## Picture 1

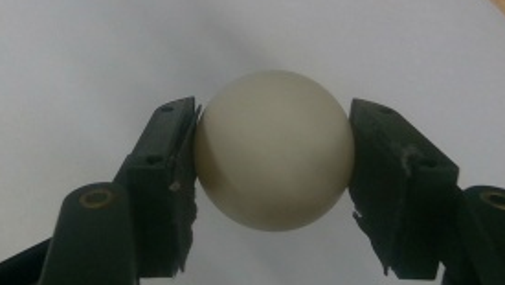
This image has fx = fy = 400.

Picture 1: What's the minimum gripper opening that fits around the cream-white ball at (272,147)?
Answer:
Approximately 3.6 centimetres
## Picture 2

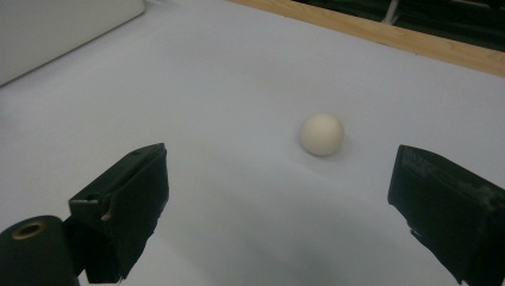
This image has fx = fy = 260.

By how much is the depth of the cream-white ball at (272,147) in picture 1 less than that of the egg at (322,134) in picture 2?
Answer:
14.2 centimetres
